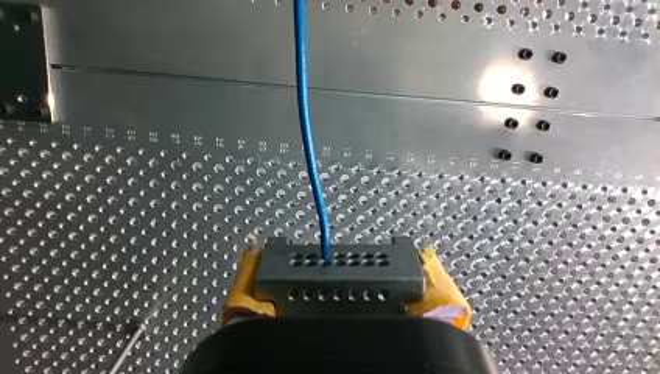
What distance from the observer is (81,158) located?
17.25 inches

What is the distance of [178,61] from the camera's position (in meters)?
0.412

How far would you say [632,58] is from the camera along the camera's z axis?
1.362 feet

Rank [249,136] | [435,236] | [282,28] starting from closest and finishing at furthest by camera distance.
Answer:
[282,28]
[249,136]
[435,236]

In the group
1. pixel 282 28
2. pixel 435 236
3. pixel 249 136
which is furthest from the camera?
pixel 435 236

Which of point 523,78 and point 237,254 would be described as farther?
point 237,254

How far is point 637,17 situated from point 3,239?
0.622 meters

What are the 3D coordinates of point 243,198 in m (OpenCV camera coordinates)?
(-0.085, -0.001, 0.452)

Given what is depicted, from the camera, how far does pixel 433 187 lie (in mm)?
450

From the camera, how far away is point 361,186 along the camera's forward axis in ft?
1.473

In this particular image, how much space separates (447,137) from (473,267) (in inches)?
5.45

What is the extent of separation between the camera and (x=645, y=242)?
0.470 meters

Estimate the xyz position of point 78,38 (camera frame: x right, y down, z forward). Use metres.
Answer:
(-0.219, -0.140, 0.406)

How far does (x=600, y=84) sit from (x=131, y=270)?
47.8cm

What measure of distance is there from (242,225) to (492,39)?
0.286m

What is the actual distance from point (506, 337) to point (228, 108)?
1.217 ft

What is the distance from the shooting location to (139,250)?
0.467 m

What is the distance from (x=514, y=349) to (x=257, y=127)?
1.176ft

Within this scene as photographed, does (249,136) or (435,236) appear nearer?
(249,136)

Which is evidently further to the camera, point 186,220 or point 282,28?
point 186,220

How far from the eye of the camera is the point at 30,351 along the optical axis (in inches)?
19.77

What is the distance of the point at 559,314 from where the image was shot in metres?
0.495

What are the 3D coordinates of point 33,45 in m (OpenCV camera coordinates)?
(-0.257, -0.132, 0.403)
